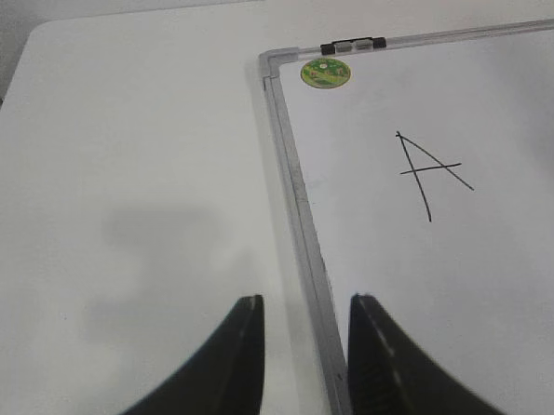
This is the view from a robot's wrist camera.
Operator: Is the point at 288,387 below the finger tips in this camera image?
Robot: yes
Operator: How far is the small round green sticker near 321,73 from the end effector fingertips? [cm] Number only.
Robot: 44.0
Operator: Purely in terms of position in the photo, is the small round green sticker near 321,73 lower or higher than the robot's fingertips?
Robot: higher
